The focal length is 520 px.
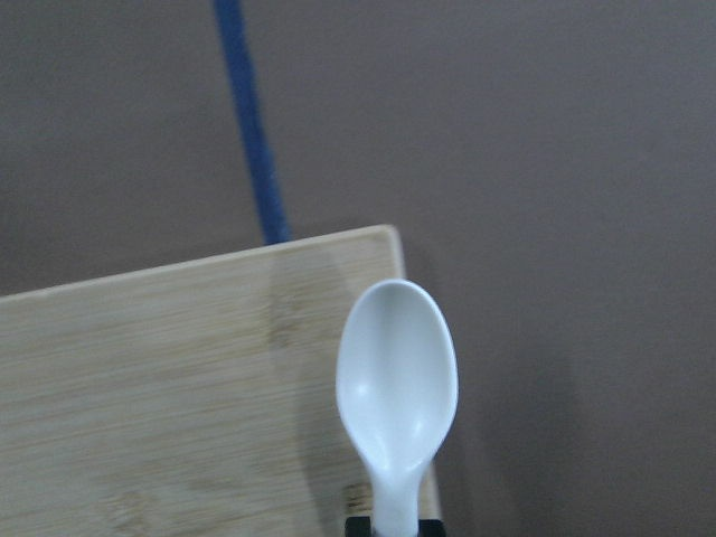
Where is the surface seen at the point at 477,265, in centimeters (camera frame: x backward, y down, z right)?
(-19.5, -0.2, 4.4)

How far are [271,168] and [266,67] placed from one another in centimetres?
3.7

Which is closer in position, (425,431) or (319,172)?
(425,431)

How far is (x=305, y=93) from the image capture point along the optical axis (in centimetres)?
19.0

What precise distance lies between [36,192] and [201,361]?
0.09m

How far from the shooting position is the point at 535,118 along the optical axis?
0.19 m

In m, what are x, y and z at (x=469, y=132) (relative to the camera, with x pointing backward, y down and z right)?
(-0.193, -0.052, 0.041)

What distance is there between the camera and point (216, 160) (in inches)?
7.48

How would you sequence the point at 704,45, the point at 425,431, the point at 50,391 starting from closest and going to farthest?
1. the point at 425,431
2. the point at 50,391
3. the point at 704,45

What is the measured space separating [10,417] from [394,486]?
0.432ft

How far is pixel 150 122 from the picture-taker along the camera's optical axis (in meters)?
0.19

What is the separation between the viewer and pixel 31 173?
0.616 feet

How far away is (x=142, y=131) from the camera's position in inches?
7.43

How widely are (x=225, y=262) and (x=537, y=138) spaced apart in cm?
12.2

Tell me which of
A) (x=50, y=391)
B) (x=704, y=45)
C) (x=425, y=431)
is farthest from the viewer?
(x=704, y=45)

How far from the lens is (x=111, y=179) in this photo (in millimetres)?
189

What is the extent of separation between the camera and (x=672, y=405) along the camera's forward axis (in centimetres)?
19.9

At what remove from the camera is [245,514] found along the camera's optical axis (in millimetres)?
178

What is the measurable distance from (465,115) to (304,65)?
62mm

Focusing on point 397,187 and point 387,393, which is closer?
point 387,393

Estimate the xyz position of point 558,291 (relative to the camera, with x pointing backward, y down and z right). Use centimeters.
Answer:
(-19.6, 0.7, 7.5)

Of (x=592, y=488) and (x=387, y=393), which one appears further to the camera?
(x=592, y=488)

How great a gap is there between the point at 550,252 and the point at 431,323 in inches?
2.73
